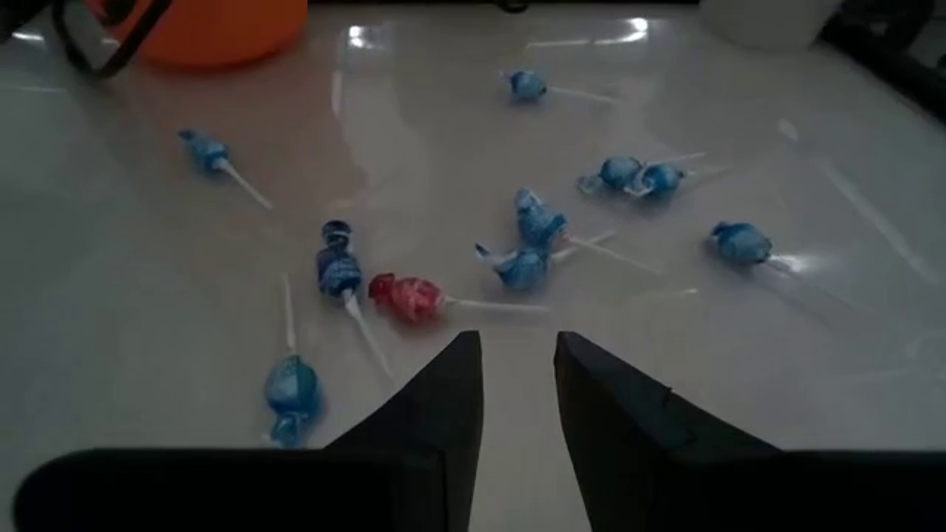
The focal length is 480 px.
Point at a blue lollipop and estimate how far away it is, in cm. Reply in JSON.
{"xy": [209, 149], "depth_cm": 27.3}
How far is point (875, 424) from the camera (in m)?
0.20
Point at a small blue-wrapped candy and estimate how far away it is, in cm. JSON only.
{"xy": [744, 246], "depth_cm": 24.5}
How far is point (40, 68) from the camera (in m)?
0.35
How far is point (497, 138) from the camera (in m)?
0.32
